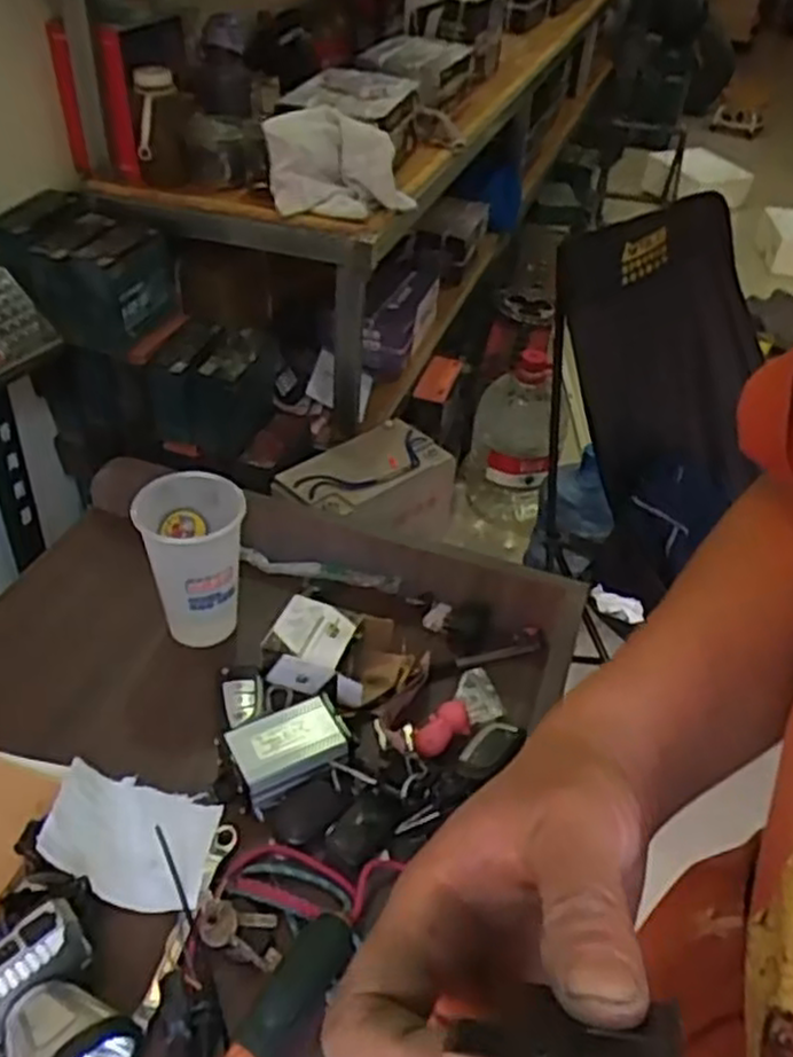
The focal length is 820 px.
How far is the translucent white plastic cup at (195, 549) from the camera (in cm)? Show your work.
Opposite edges: (171, 473), (228, 639)
Real span ≈ 14.6 cm
Span in the image = sqrt((228 - 171)^2 + (639 - 473)^2) = 176 px
Depth = focal length * real span / span in the image = 820 * 14.6 / 176 = 68.0 cm
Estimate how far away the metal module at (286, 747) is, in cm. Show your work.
Opposite edges: (240, 774), (346, 728)
Real span ≈ 8.6 cm
Span in the image = sqrt((346 - 240)^2 + (774 - 728)^2) = 116 px
Depth = focal length * real span / span in the image = 820 * 8.6 / 116 = 60.8 cm
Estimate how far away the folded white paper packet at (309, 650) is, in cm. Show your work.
Opposite edges: (326, 604), (284, 688)
Real span ≈ 7.8 cm
Span in the image = sqrt((326 - 284)^2 + (688 - 604)^2) = 94 px
Depth = focal length * real span / span in the image = 820 * 7.8 / 94 = 68.0 cm
